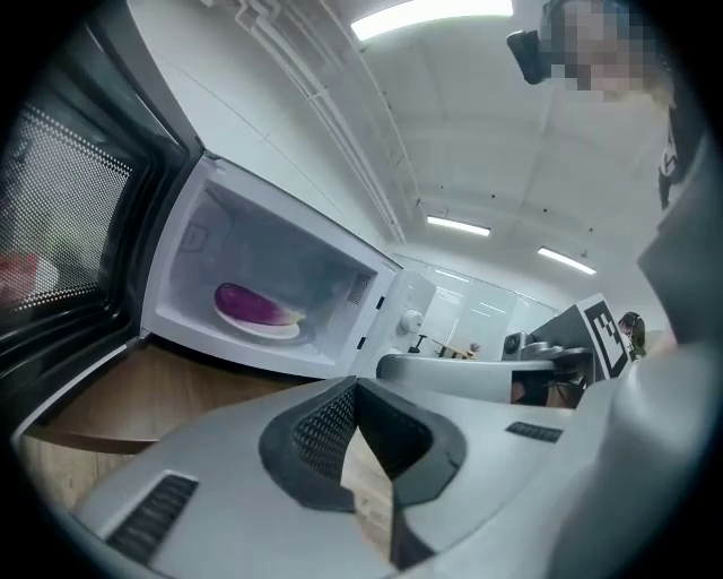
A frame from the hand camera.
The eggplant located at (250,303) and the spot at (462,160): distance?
3.6 m
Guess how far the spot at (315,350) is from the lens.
0.3 m
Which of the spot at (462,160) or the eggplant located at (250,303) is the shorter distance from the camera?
The eggplant located at (250,303)
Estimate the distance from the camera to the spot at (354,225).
3.4 m
